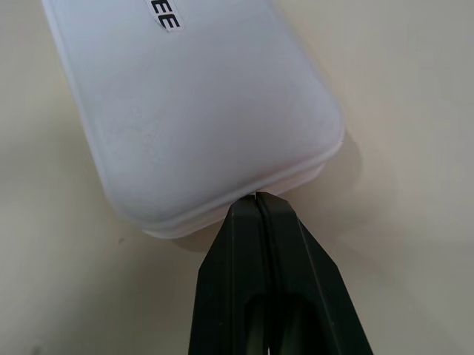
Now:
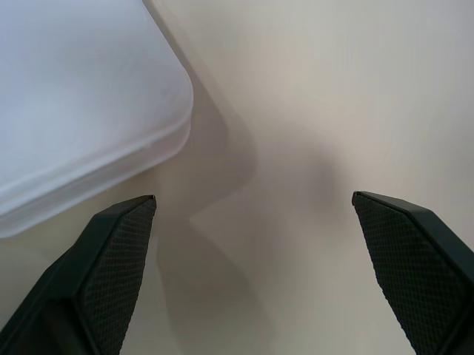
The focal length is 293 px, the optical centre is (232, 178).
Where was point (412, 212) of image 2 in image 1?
on the gripper
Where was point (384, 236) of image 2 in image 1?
on the gripper
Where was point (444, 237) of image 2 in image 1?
on the gripper
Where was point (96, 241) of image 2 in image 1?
on the gripper
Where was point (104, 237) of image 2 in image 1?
on the gripper
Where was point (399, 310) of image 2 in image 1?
on the gripper
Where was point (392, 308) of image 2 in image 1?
on the gripper
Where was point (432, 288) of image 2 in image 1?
on the gripper
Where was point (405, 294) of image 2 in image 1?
on the gripper
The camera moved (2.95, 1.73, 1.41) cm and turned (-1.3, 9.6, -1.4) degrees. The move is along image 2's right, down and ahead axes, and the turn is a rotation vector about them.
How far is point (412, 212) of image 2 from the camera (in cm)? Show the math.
In image 1: it moves with the camera, so can't triangulate
Depth ≈ 7.0 cm
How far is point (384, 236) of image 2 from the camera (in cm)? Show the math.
In image 1: it moves with the camera, so can't triangulate
Depth ≈ 8.2 cm
